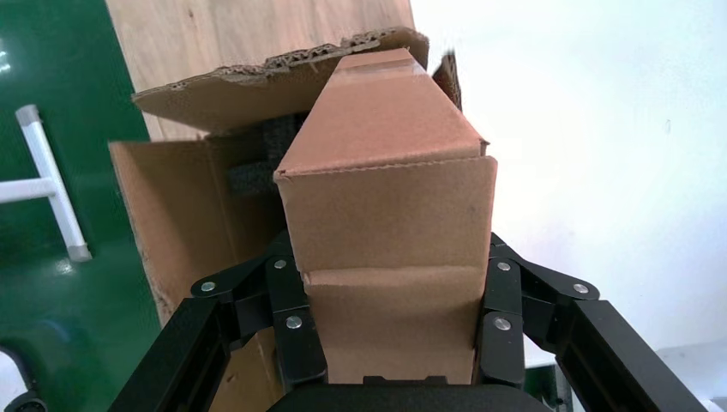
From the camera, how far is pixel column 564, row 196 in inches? 19.6 inches.
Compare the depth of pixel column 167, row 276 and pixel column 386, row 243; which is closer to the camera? Pixel column 386, row 243.
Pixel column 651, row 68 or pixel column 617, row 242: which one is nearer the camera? Pixel column 651, row 68.
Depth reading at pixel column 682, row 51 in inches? 17.0 inches.
